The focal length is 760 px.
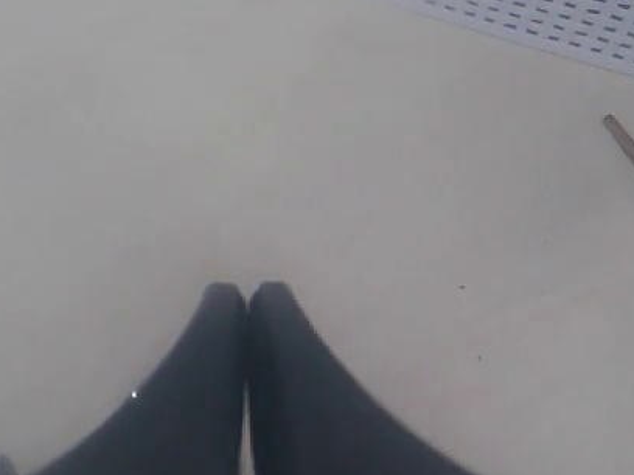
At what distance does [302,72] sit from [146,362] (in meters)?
0.146

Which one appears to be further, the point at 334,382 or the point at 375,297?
the point at 375,297

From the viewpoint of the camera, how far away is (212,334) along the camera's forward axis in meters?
0.098

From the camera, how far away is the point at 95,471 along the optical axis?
66 mm

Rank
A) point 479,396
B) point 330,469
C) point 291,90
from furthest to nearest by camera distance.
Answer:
point 291,90 → point 479,396 → point 330,469

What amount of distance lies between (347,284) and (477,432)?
69 millimetres

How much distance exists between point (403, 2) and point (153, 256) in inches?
6.65

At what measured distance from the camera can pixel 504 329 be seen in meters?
0.299

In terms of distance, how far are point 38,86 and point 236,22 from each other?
9.8cm

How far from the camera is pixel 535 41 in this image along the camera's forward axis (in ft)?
1.148

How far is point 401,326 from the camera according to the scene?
298mm

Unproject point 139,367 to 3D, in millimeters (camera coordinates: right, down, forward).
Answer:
(-67, 49, 292)

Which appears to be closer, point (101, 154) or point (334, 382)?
point (334, 382)

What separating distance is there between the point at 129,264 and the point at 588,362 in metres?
0.176

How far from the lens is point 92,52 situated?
34.9cm

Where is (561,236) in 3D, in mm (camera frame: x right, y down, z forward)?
(96, -1, 316)

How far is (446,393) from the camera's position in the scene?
0.288 m

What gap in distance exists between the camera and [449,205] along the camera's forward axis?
12.59 inches

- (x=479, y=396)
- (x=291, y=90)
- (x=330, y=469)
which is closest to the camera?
(x=330, y=469)

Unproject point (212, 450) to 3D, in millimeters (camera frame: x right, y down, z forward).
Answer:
(-10, 19, 72)

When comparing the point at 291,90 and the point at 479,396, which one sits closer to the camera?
the point at 479,396

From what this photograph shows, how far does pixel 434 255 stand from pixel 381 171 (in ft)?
0.139

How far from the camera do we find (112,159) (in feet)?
1.065
